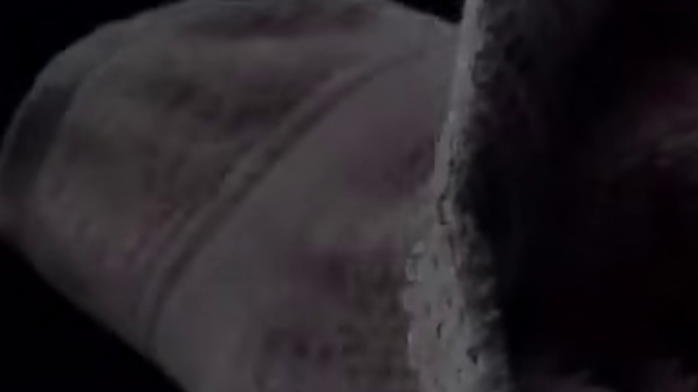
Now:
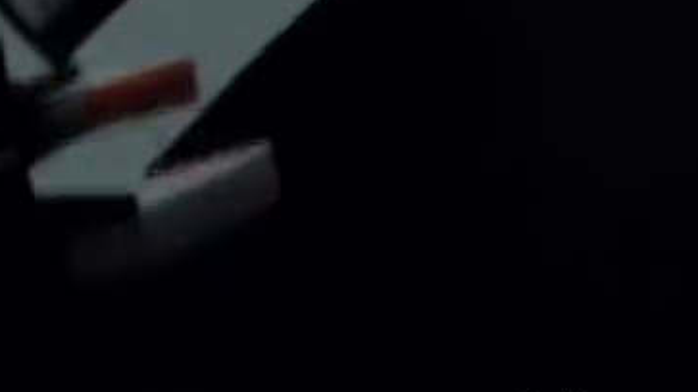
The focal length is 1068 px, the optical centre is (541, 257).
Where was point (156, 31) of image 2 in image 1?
out of view
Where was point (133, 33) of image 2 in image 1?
out of view
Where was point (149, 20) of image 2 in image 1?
out of view
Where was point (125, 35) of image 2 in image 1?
out of view
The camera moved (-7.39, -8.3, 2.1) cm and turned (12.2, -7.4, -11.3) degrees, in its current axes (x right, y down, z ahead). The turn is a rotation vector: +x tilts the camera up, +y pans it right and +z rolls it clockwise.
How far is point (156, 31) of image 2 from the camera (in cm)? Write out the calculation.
Same point in image 1: out of view, so can't triangulate
Depth ≈ 59.8 cm
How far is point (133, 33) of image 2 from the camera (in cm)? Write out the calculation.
Same point in image 1: out of view, so can't triangulate
Depth ≈ 61.9 cm
